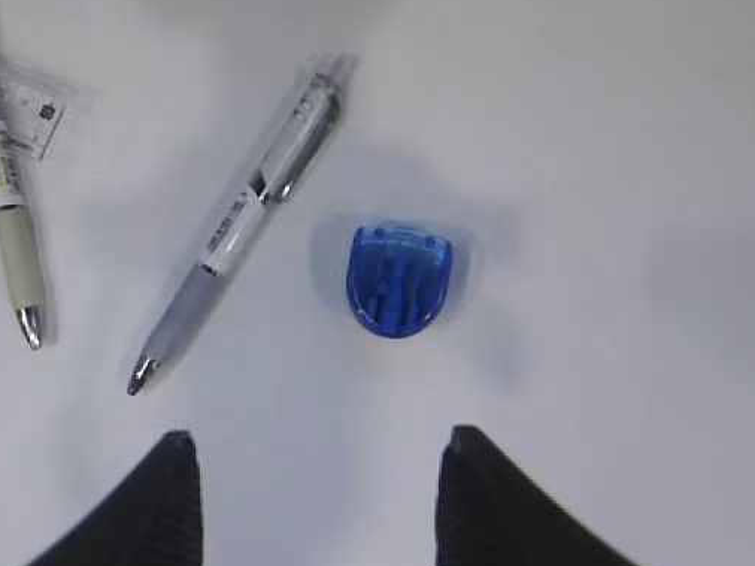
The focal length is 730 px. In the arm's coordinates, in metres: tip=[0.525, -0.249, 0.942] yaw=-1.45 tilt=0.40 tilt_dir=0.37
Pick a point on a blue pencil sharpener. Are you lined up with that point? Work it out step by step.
Blue pencil sharpener: at (400, 280)
Spot straight below the gripper: (348, 348)
Error right in the picture ≈ 0.019 m
Error up in the picture ≈ 0.026 m
Picture right, in the arm's axes = (cos(yaw), sin(yaw)) = (cos(-1.45), sin(-1.45)) = (0.121, -0.993)
Picture up, in the arm's axes = (-sin(yaw), cos(yaw)) = (0.993, 0.121)
Move = error right * picture right + error up * picture up = 0.019 * (0.121, -0.993) + 0.026 * (0.993, 0.121) = (0.028, -0.016) m
Target = tip + move = (0.525, -0.249) + (0.028, -0.016) = (0.553, -0.265) m
Distance to move = sqrt(0.028^2 + (-0.016)^2) = 0.032 m
Lined up (within 0.02 m)? 0.032 >= 0.02, so no
